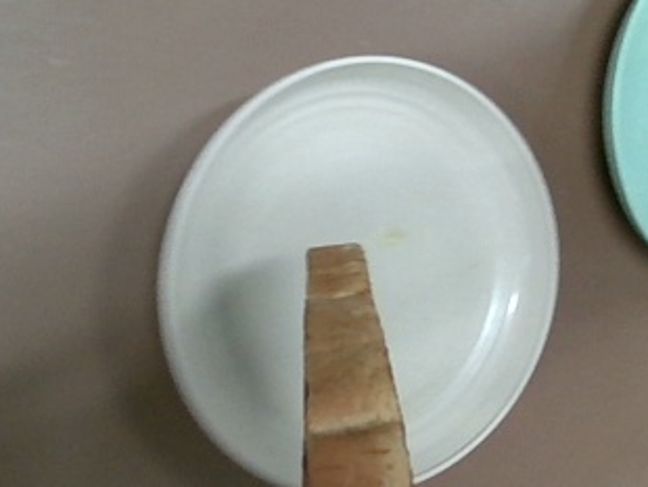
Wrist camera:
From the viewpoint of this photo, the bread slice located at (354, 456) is 13 cm away.
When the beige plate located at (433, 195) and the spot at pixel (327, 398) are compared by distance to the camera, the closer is the spot at pixel (327, 398).
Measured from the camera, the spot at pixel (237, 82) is 36 cm away.
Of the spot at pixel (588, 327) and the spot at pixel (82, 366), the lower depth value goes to the spot at pixel (82, 366).
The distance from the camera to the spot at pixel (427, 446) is 40 cm.
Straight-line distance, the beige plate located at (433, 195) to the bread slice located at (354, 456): 29 cm.
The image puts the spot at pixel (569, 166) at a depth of 44 cm.
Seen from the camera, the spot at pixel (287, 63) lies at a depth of 37 cm.
